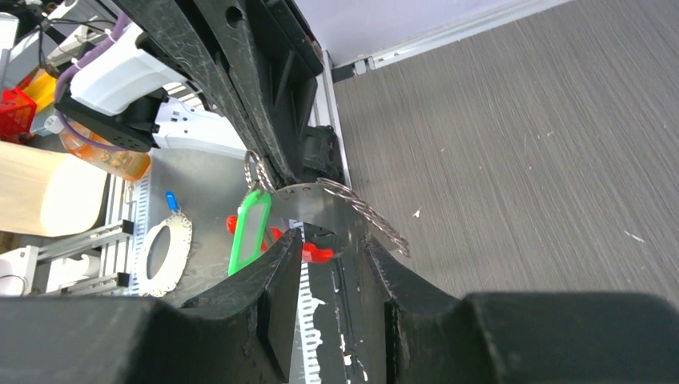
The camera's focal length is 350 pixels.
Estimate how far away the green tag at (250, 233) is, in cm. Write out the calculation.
Real size ~ 1.3 cm
Edges: (236, 230), (264, 236)
Size in the image = sqrt((264 - 236)**2 + (236 - 230)**2) = 29 px
Depth = focal length * real size / size in the image = 350 * 1.3 / 29 = 15.7 cm
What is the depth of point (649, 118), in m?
0.51
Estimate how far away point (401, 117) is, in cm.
64.3
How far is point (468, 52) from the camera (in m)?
0.65
